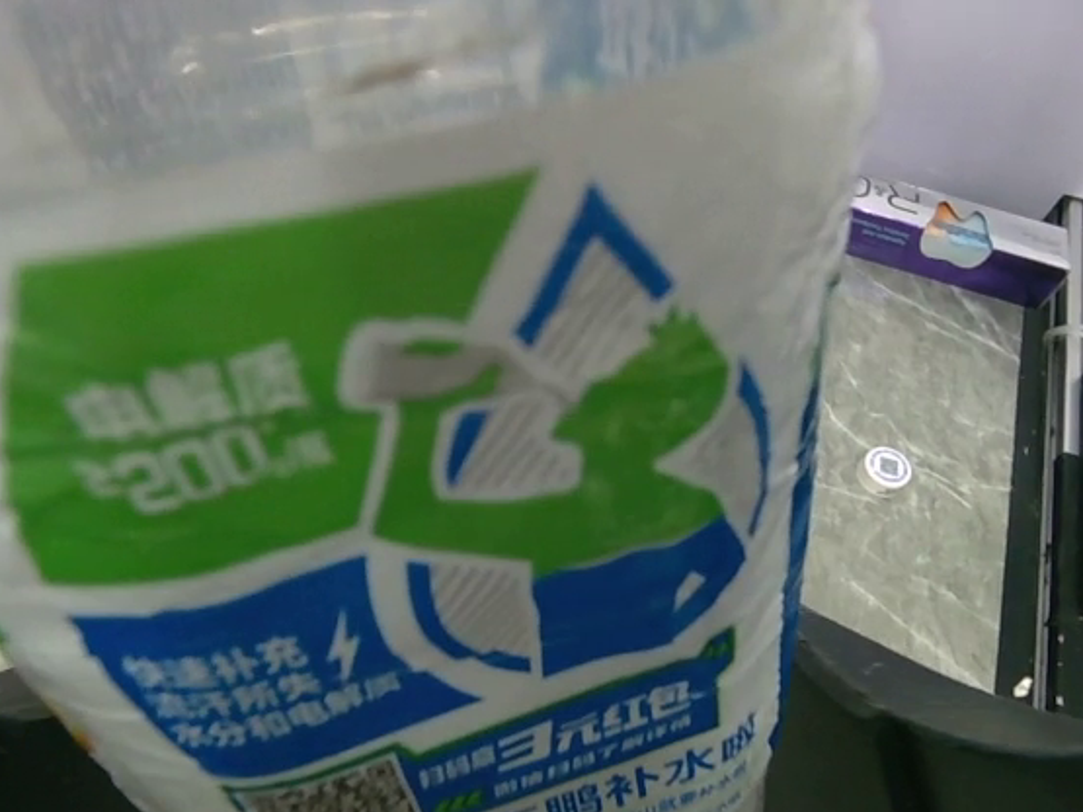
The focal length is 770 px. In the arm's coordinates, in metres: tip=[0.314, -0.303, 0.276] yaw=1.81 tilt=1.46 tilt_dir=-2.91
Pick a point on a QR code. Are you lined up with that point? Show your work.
QR code: at (326, 811)
Spot straight below the gripper: (502, 804)
Offset right in the picture ≈ -0.015 m
Offset up in the picture ≈ -0.055 m
Picture right, in the arm's axes = (cos(yaw), sin(yaw)) = (cos(1.81), sin(1.81)) = (-0.237, 0.972)
Picture up, in the arm's axes = (-sin(yaw), cos(yaw)) = (-0.972, -0.237)
Move = offset right * picture right + offset up * picture up = -0.015 * (-0.237, 0.972) + (-0.055) * (-0.972, -0.237) = (0.057, -0.002) m
Goal = tip + move = (0.314, -0.303) + (0.057, -0.002) = (0.371, -0.305) m
Distance to move = sqrt(0.057^2 + (-0.002)^2) = 0.057 m
Lined up (within 0.02 m)? 0.057 >= 0.02, so no
